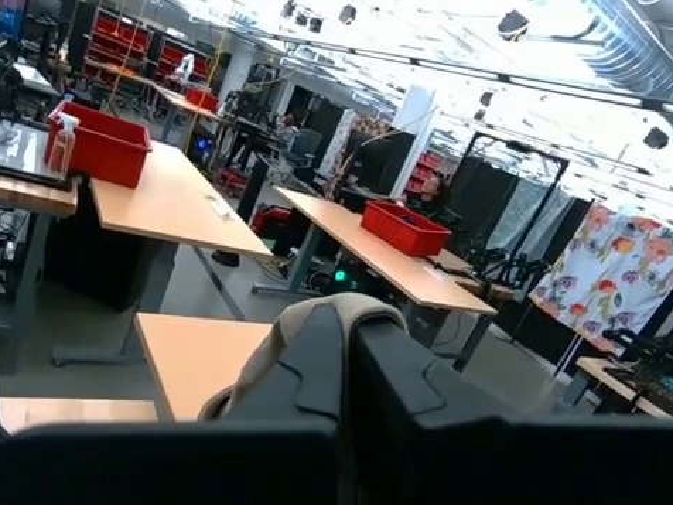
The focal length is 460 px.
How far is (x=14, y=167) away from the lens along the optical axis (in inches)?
65.30

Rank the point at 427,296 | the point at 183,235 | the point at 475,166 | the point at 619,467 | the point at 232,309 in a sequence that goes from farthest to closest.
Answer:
the point at 475,166
the point at 232,309
the point at 427,296
the point at 183,235
the point at 619,467

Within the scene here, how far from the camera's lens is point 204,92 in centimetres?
565.8

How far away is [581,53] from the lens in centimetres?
487.3

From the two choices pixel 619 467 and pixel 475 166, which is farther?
pixel 475 166

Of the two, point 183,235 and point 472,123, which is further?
point 472,123

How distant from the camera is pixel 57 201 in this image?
1682mm

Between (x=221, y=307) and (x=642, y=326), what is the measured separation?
13.333 feet

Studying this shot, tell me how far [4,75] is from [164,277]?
1.105 metres

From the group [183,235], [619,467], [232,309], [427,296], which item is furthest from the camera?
[232,309]

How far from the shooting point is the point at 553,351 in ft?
17.653

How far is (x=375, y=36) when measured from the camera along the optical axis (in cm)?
600.6

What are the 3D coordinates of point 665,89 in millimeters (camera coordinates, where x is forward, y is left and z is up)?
(4676, -3106, 1548)

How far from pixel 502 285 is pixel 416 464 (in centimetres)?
403.5

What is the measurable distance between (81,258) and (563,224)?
494.4 cm

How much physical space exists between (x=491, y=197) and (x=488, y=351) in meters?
1.590

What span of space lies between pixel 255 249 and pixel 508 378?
10.632 feet

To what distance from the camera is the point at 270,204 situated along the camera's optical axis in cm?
507.2

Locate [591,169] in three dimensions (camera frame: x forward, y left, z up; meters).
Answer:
(5.330, -2.788, 0.919)

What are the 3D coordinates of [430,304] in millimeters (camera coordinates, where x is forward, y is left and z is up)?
(2645, -520, -295)

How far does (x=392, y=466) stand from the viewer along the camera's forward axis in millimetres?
66

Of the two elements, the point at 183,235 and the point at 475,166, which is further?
the point at 475,166

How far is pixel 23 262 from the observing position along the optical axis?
6.029 feet
